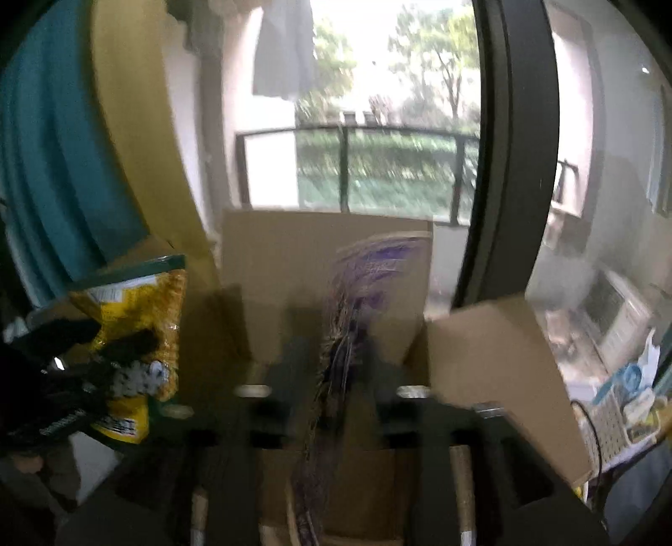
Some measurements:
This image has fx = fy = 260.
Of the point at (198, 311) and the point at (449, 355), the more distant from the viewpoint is the point at (198, 311).
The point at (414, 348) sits 26.3 cm from the camera.
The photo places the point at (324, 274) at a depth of 30.2 cm.
